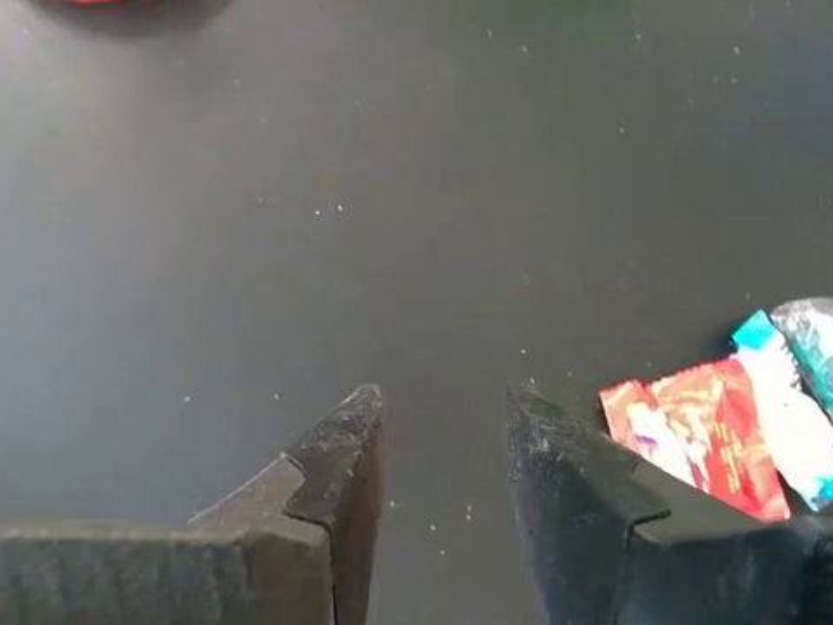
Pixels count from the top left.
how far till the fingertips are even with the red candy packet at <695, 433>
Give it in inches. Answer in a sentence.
The forward offset of the red candy packet at <695, 433> from the gripper's fingertips along the gripper's axis is 5.4 inches.

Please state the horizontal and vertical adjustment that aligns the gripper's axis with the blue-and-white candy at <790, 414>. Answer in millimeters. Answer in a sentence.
To line the gripper up with the blue-and-white candy at <790, 414> in its own frame, it should move 176 millimeters to the right and 79 millimeters down.

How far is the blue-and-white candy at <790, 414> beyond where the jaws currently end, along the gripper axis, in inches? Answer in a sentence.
The forward offset of the blue-and-white candy at <790, 414> from the gripper's fingertips along the gripper's axis is 5.4 inches.

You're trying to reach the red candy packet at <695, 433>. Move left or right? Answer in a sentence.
Relative to my fingers, the red candy packet at <695, 433> is on my right.

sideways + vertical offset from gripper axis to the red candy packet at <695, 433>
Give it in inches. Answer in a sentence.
The in-plane displacement from the gripper axis to the red candy packet at <695, 433> amounts to 5.1 inches to the right and 3.5 inches down.

